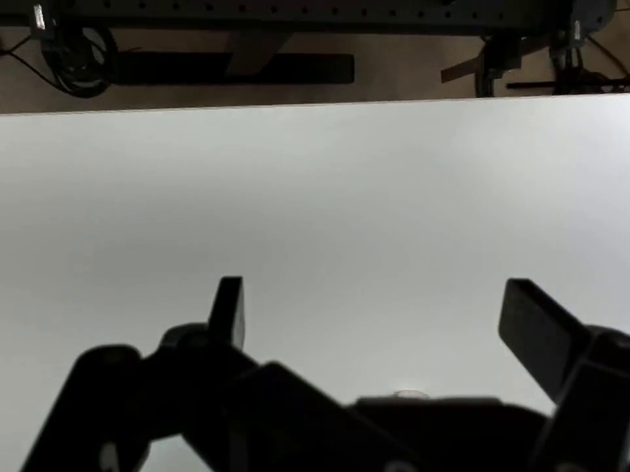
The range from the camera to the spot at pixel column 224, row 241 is 21.1 in.
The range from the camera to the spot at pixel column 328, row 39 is 50.9 in.
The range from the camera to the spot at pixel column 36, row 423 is 20.3 in.
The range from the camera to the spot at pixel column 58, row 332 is 19.9 in.
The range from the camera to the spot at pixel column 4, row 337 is 19.4 in.
